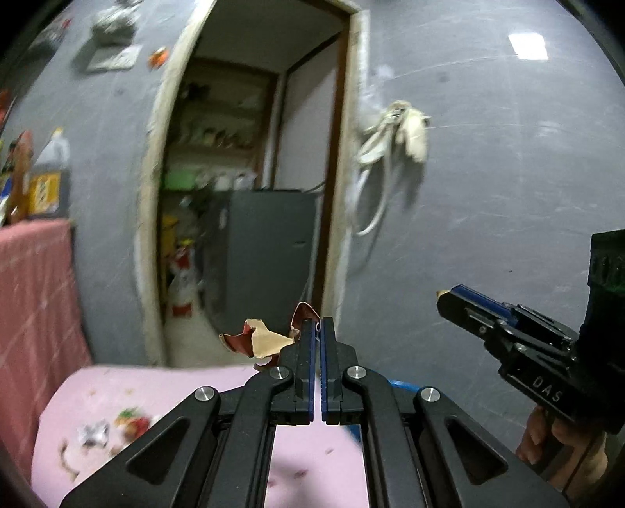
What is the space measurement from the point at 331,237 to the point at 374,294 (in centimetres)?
29.7

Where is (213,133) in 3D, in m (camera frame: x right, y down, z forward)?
(-0.833, -1.069, 1.650)

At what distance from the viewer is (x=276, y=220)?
1.17 m

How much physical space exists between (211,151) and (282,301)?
1.36 meters

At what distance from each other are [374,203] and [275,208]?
19.48 inches

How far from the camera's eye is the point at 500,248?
1.773 ft

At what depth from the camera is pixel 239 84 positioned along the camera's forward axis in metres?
1.63

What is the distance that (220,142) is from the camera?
67.14 inches

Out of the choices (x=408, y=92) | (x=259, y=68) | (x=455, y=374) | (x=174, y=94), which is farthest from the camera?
(x=259, y=68)

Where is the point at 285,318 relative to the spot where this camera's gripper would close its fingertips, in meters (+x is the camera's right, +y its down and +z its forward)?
(-0.162, 0.281, 1.205)

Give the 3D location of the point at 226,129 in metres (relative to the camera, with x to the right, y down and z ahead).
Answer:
(-0.743, -1.126, 1.705)

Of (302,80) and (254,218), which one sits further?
(302,80)

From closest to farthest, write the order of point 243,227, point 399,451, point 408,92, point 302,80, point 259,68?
point 399,451, point 408,92, point 243,227, point 302,80, point 259,68

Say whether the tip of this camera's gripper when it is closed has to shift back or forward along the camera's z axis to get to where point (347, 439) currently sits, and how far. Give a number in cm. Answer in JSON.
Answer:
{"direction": "forward", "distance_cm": 11.9}

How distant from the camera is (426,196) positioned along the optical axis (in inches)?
29.53

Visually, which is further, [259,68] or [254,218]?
[259,68]

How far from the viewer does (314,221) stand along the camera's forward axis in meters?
1.33

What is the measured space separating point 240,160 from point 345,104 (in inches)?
49.95

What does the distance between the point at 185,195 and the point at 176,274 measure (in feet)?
1.80

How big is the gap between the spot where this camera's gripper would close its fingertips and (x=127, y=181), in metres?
0.67

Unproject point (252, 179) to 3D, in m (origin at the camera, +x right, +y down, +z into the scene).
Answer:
(-0.509, -0.693, 1.852)

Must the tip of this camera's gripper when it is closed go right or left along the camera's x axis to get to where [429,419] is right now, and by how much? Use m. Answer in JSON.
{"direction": "right", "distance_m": 0.034}

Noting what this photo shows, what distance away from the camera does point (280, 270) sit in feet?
4.09

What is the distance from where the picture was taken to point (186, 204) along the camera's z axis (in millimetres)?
1441

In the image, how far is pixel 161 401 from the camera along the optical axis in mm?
257

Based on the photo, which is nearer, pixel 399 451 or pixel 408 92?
pixel 399 451

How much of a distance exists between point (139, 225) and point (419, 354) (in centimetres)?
101.2
